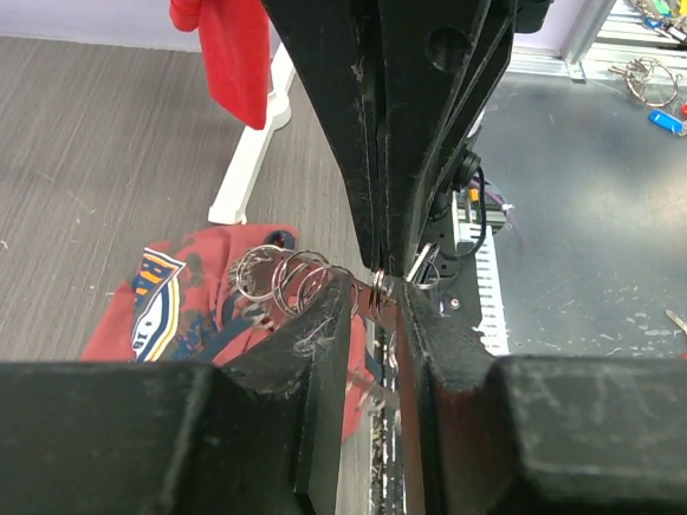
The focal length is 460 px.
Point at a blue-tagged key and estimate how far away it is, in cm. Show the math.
Location: (658, 116)
Edge pixels: (650, 112), (685, 131)
Apparent size = sqrt((685 - 650)^2 + (131 - 112)^2) = 40 px
Physical size: about 5.5 cm
Depth = focal length * physical size / apparent size = 460 * 5.5 / 40 = 63.2 cm
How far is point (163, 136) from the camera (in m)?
0.575
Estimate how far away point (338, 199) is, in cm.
54.9
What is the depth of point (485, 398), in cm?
3.7
